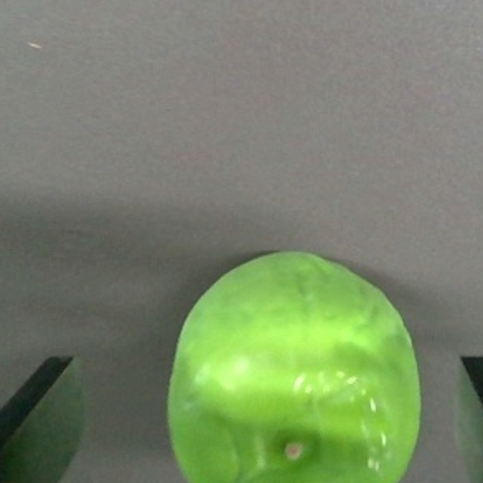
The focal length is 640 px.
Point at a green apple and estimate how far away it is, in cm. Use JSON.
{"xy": [295, 391], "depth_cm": 15.7}
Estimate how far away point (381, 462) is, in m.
0.160
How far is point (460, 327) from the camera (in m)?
0.224
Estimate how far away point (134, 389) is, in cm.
22.6
